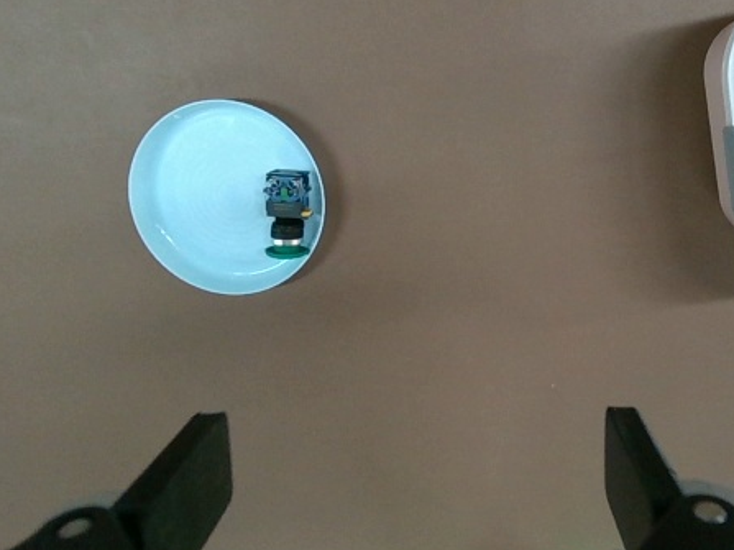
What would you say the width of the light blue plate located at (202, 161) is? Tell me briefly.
Best guess: 18.6 centimetres.

